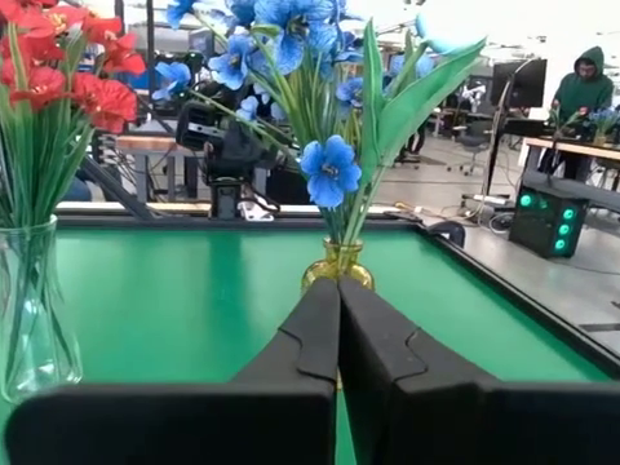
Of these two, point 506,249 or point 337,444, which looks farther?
point 506,249

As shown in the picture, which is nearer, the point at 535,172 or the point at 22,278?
the point at 22,278

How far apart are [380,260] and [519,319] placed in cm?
21.8

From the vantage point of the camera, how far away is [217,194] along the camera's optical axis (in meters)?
0.736

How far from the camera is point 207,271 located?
1.876 feet

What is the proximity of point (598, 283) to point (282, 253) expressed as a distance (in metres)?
2.869

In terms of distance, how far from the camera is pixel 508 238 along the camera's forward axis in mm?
3573

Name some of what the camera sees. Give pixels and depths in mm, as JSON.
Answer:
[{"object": "person", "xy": [580, 84], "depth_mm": 3355}]

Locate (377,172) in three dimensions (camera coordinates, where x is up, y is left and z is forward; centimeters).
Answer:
(4.5, -5.0, 31.5)

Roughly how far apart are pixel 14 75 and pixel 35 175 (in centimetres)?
6.5

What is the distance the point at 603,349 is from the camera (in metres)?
0.430

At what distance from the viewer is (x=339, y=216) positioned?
1.107 feet

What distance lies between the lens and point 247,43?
0.276 meters

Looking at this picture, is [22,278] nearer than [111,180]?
Yes

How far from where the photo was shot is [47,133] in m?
0.263

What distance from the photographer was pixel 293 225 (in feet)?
2.560

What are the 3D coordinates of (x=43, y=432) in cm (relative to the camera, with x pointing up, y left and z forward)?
(-1.7, 2.2, 3.4)

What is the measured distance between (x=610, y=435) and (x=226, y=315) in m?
0.451
